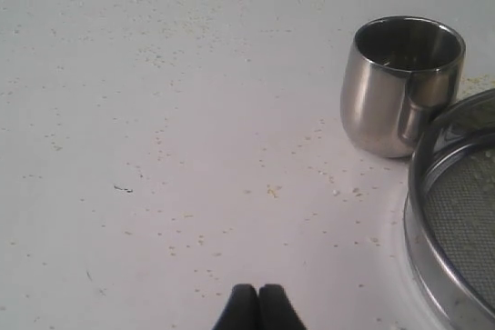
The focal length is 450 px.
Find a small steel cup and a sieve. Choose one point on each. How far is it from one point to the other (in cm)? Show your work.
Small steel cup: at (407, 99), depth: about 27.8 cm
Sieve: at (473, 213), depth: about 28.8 cm
Difference in the image plane: about 8.4 cm
Depth difference = 28.8 - 27.8 = 1.0 cm
Distance = sqrt(difference in the image plane^2 + depth difference^2) = sqrt(8.4^2 + 1.0^2) = 8.5 cm
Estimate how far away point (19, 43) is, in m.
0.480
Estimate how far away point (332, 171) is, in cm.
32.5
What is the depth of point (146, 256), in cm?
28.3
